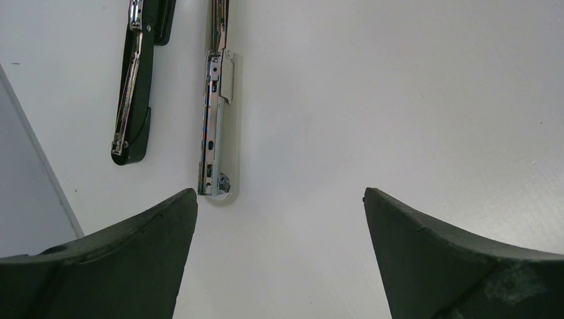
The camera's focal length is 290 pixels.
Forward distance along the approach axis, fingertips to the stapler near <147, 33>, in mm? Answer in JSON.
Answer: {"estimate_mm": 205}
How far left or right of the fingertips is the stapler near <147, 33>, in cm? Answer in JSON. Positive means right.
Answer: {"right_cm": -13.6}
